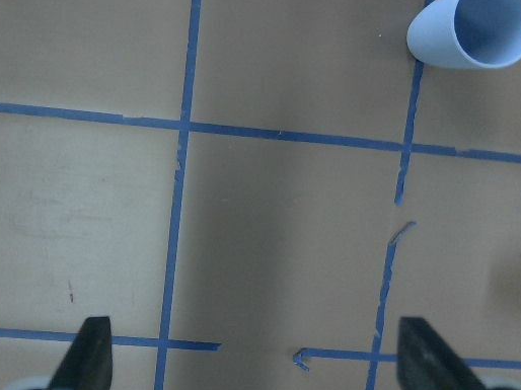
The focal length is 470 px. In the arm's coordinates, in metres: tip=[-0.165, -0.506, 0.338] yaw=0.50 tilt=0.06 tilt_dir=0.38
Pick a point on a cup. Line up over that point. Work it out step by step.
Cup: at (480, 25)
Where the gripper would land: (207, 177)
Gap right in the image ≈ 0.264 m
Gap up in the image ≈ 0.151 m
Image right, in the arm's axes = (cos(yaw), sin(yaw)) = (cos(0.50), sin(0.50)) = (0.878, 0.479)
Image up, in the arm's axes = (-sin(yaw), cos(yaw)) = (-0.479, 0.878)
Move = gap right * image right + gap up * image up = 0.264 * (0.878, 0.479) + 0.151 * (-0.479, 0.878) = (0.159, 0.259) m
New position = tip + move = (-0.165, -0.506) + (0.159, 0.259) = (-0.006, -0.247) m
Distance to move = sqrt(0.159^2 + 0.259^2) = 0.304 m
Already lined up (within 0.02 m)? 0.304 >= 0.02, so no
